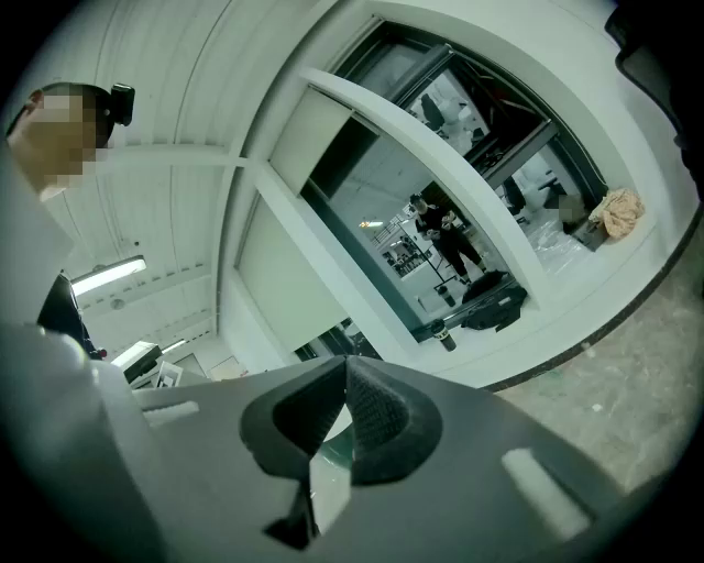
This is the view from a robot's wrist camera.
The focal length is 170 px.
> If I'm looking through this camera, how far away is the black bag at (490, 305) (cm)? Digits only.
70.8
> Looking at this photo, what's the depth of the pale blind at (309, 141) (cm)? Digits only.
95.7
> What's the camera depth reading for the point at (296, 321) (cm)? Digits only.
171.0
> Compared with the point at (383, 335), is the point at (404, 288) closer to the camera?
no
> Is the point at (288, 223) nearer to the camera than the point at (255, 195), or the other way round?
point at (288, 223)
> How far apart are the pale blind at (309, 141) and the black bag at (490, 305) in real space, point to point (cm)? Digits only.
151.4
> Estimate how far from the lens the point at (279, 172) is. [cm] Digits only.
119.1
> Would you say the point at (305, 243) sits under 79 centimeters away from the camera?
no
